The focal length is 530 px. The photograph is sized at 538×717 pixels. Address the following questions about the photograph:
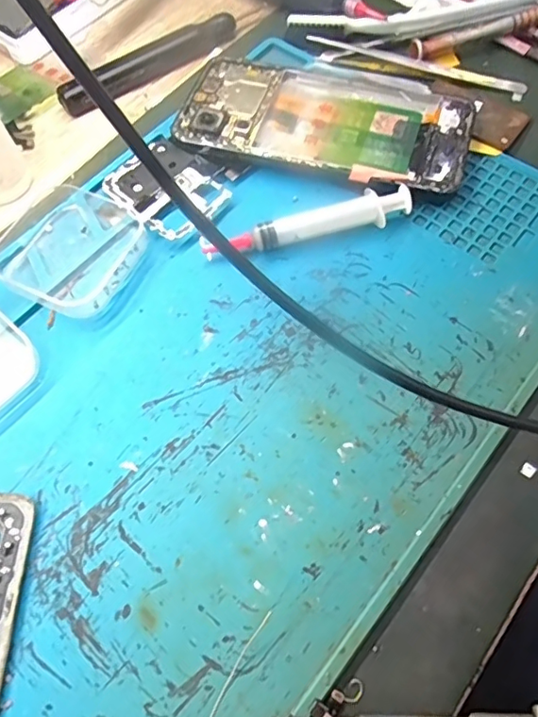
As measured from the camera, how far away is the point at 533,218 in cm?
27.5

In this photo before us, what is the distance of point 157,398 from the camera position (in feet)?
0.794

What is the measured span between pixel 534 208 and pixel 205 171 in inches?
6.91

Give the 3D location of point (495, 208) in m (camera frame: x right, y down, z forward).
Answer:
(0.119, -0.078, 0.279)

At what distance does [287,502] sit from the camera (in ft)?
0.718

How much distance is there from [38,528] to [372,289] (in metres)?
0.183

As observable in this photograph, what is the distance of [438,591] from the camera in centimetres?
20.3

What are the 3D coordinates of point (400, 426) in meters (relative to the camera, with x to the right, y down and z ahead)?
(0.057, 0.029, 0.230)

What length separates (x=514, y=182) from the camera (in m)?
0.285

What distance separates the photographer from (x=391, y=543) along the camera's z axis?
0.686 feet

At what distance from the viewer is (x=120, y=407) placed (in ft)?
0.789

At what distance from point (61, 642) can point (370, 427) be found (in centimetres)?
14.7

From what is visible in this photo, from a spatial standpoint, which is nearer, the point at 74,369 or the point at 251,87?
the point at 74,369

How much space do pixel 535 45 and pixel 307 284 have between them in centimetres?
22.8

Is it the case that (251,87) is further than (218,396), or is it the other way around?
(251,87)

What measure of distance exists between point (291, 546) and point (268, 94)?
0.248 metres

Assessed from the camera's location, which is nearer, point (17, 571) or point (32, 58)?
point (17, 571)

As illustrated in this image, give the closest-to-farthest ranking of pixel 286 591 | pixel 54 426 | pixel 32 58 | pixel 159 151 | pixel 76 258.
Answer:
pixel 286 591 → pixel 54 426 → pixel 76 258 → pixel 159 151 → pixel 32 58

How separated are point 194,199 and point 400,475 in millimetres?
176

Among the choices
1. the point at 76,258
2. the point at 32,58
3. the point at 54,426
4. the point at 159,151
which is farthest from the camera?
the point at 32,58

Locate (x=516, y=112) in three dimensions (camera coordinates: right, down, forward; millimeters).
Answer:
(143, -142, 308)

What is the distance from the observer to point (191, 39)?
0.339 metres

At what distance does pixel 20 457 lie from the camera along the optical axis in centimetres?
23.2
